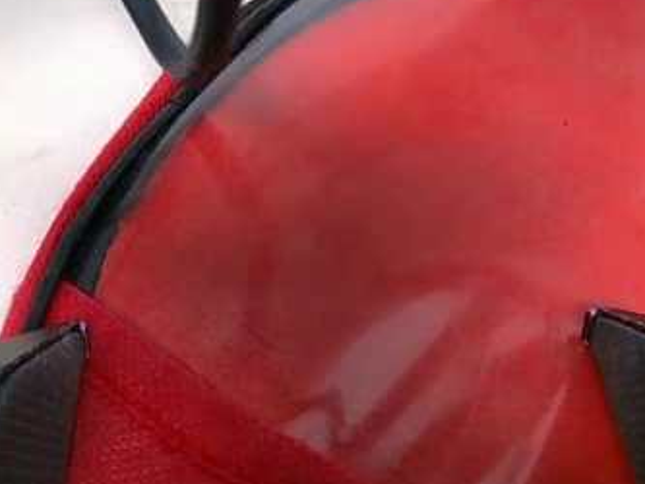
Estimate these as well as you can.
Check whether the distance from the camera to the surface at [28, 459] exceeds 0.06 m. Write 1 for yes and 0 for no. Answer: 1
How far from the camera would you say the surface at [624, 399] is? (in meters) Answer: 0.095
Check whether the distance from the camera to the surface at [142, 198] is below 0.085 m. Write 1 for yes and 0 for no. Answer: 0
